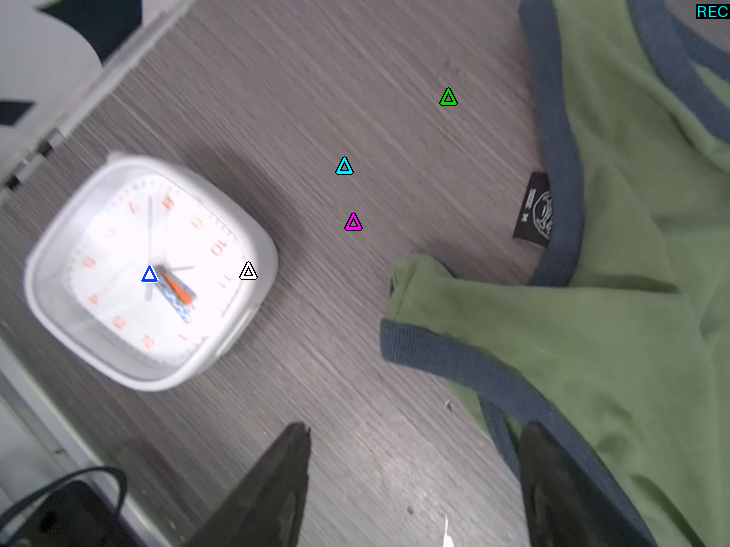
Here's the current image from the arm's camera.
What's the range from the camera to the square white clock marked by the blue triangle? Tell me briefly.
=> I'd say 0.182m.
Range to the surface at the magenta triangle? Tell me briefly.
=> It's roughly 0.204m from the lens.
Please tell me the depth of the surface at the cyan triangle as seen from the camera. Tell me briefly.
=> The surface at the cyan triangle sits about 0.206m away.
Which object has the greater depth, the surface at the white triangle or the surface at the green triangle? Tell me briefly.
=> Looks like the surface at the green triangle.
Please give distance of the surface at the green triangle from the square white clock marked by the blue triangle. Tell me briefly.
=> Approximately 0.184m.
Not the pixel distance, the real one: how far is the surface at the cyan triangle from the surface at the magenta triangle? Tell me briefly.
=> I get 0.033m.
